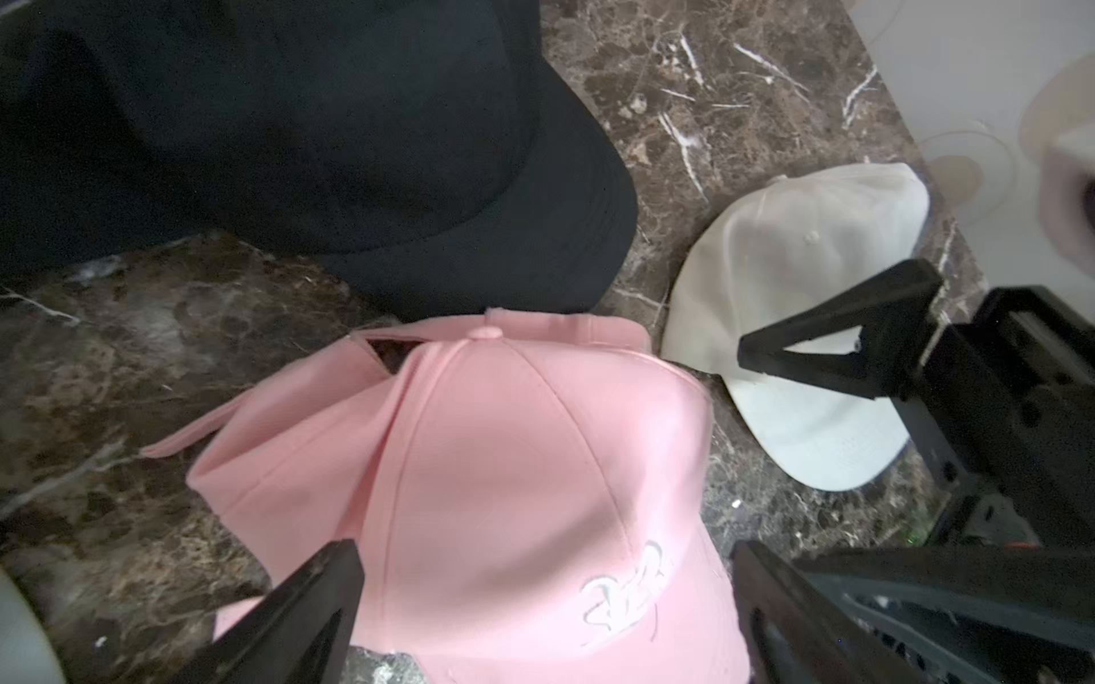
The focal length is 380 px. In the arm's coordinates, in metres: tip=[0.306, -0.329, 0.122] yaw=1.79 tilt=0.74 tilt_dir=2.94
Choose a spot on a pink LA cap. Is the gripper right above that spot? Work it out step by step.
Pink LA cap: pixel (503, 468)
Spot straight below the gripper: (519, 533)
Offset right in the image ~ -0.005 m
Offset up in the image ~ 0.018 m
Image right, in the arm's axes = (cos(yaw), sin(yaw)) = (cos(1.79), sin(1.79)) = (-0.217, 0.976)
Image up, in the arm's axes = (-sin(yaw), cos(yaw)) = (-0.976, -0.217)
Move = offset right * image right + offset up * image up = -0.005 * (-0.217, 0.976) + 0.018 * (-0.976, -0.217) = (-0.016, -0.009) m
Goal = tip + move = (0.306, -0.329) + (-0.016, -0.009) = (0.290, -0.338) m
Distance to move = sqrt((-0.016)**2 + (-0.009)**2) = 0.018 m
Lined up (within 0.02 m)? 0.018 < 0.02, so yes
